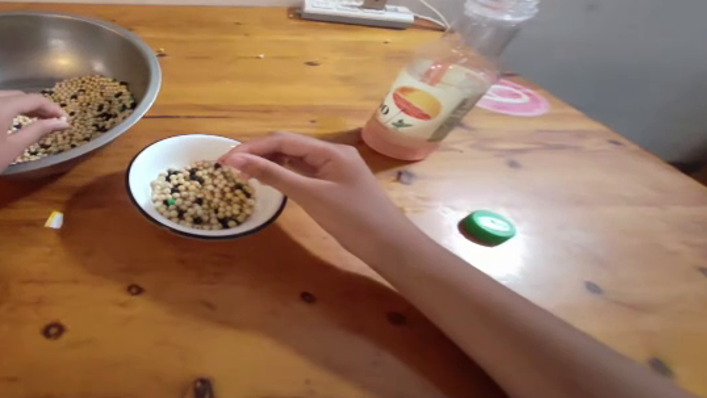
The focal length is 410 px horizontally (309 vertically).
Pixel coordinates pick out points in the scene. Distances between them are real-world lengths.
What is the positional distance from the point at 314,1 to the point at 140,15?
0.291 meters

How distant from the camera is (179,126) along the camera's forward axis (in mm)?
373

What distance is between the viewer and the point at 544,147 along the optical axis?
0.518m

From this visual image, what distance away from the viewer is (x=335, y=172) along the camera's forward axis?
0.270 meters

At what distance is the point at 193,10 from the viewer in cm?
56.0

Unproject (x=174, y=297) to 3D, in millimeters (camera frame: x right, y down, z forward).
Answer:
(-107, 85, 275)

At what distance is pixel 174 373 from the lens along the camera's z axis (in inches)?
9.90

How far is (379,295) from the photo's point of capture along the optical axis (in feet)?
1.096

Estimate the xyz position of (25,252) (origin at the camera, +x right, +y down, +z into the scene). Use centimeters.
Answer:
(-20.5, 6.1, 24.7)

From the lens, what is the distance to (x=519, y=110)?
0.569 meters

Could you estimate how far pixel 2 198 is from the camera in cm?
25.8

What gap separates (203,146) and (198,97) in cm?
13.3

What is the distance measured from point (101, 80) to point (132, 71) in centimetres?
5.3

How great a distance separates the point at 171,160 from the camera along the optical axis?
31.6 centimetres

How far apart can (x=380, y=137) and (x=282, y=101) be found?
0.110m

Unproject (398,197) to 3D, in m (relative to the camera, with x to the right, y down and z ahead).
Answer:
(0.034, -0.004, 0.411)
